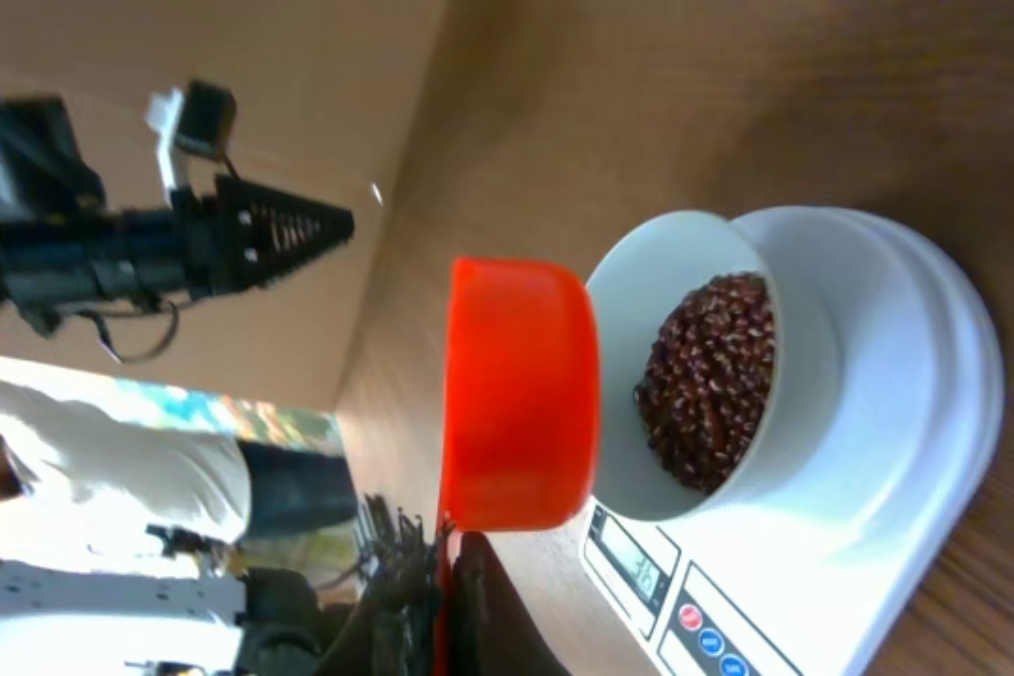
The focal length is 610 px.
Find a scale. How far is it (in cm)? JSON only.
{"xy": [753, 588], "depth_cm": 24.5}
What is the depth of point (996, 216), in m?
0.210
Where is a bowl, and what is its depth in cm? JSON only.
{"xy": [688, 246], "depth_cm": 25.0}
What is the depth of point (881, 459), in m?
0.194
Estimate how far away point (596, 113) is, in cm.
46.5
